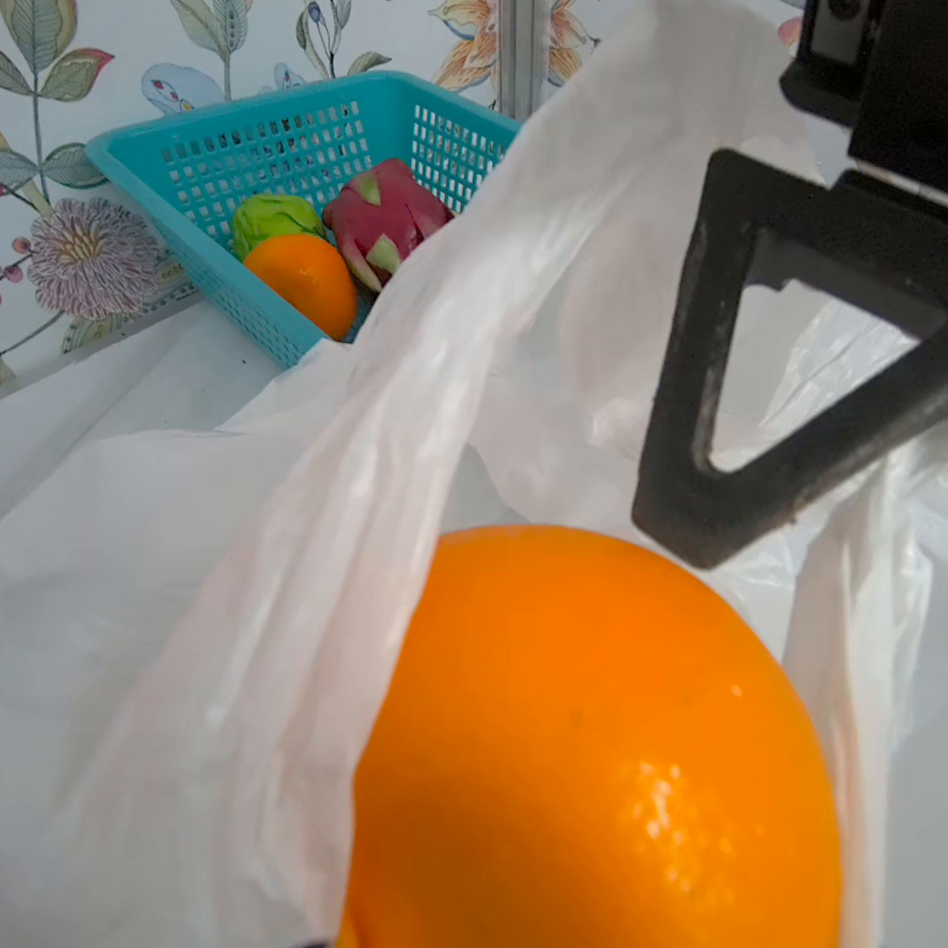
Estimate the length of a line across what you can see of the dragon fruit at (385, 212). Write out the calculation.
True size ~ 7.3 cm
Edges: (344, 256), (416, 182)
Size in pixels = sqrt((416 - 344)**2 + (256 - 182)**2) = 103 px
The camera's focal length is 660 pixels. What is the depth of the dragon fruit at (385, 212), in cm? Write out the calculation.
Distance = focal length * true size / size in pixels = 660 * 7.3 / 103 = 46.8 cm
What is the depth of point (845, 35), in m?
0.10
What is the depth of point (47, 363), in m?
0.48
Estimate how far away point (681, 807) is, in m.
0.07
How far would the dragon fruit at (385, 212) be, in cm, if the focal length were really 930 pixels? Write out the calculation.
Distance = focal length * true size / size in pixels = 930 * 7.3 / 103 = 65.9 cm
